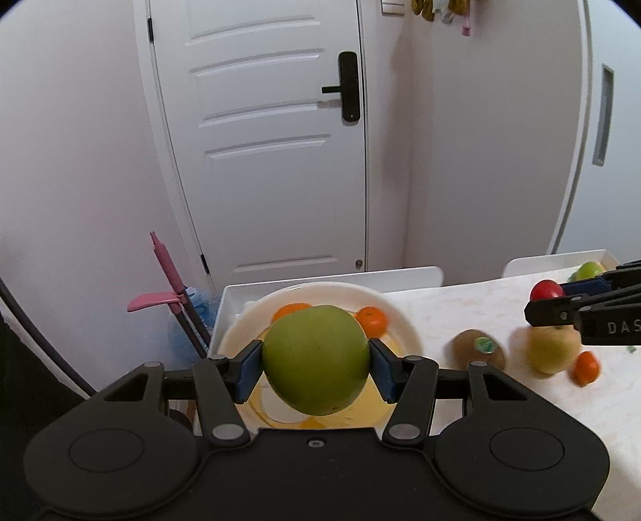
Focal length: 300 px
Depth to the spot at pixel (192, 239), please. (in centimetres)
The spot at pixel (192, 239) sits about 127.4 cm away.
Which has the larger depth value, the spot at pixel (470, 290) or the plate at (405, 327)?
the spot at pixel (470, 290)
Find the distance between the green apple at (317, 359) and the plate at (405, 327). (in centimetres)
Around 20.5 cm.
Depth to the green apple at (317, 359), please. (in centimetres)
11.8 cm.
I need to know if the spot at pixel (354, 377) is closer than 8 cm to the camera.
no
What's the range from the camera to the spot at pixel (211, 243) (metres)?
1.312 m from the camera.
